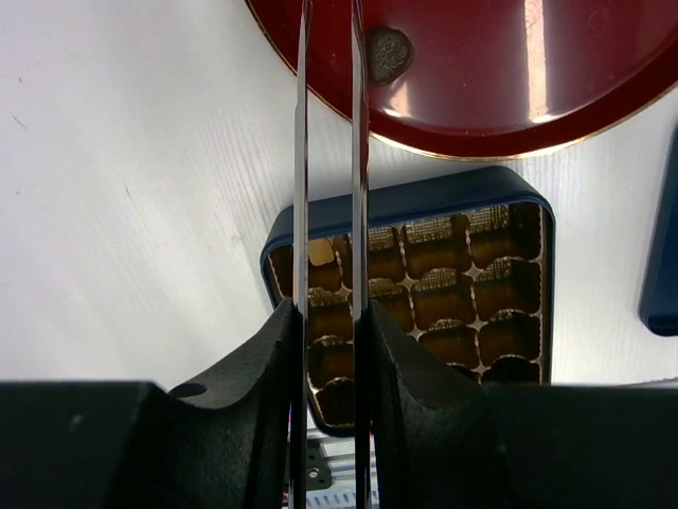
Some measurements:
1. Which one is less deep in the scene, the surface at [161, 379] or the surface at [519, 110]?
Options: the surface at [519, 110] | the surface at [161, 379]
the surface at [519, 110]
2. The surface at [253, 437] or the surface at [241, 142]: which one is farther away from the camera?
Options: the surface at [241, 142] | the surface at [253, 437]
the surface at [241, 142]
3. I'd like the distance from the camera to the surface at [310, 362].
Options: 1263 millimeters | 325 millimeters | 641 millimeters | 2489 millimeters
325 millimeters
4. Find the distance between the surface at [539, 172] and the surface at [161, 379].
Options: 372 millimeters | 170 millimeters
372 millimeters
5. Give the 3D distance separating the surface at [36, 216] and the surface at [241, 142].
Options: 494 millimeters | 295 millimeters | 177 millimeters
177 millimeters
